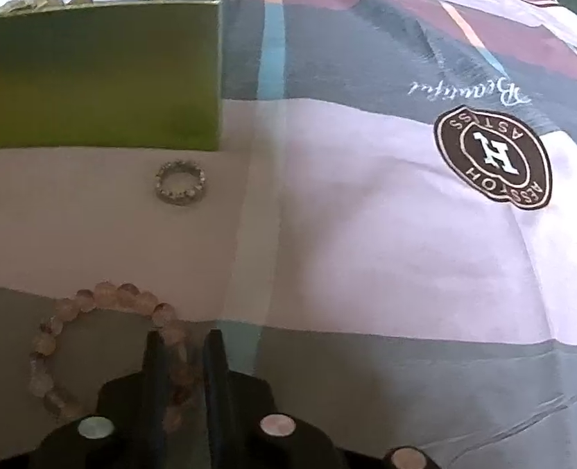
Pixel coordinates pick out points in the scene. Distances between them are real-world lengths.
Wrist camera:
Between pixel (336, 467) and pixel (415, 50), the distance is twenty-nine centimetres.
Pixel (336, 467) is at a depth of seven centimetres.
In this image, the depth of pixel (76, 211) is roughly sixteen centimetres.
